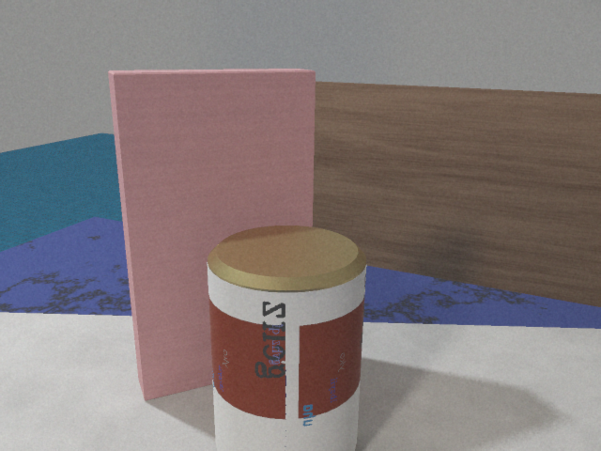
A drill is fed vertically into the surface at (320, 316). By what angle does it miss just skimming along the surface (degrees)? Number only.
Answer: 0
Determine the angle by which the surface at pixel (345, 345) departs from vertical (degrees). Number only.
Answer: 0
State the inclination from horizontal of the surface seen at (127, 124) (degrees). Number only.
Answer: 90
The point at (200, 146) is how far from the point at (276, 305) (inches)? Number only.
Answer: 4.2
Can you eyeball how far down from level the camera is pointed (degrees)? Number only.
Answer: 19
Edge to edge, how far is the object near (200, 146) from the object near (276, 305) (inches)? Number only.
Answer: 1.0
